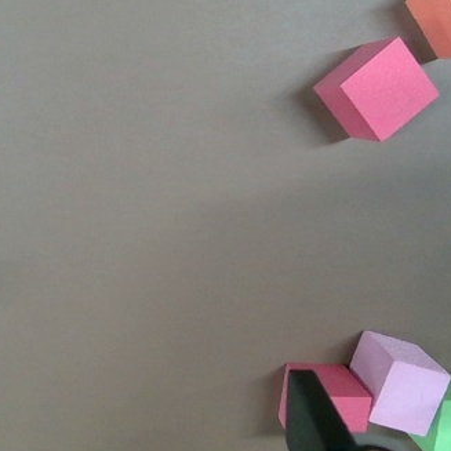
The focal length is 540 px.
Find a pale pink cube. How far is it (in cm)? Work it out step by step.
Position in the image: (406, 381)
Edges: (380, 424), (410, 344)
Size in pixels = sqrt((410 - 380)^2 + (424 - 344)^2) = 85 px
True size: about 8.1 cm
Distance = focal length * true size / size in pixels = 540 * 8.1 / 85 = 51.5 cm
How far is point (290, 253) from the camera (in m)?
0.504
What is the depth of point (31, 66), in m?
0.452
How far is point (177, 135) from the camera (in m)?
0.474
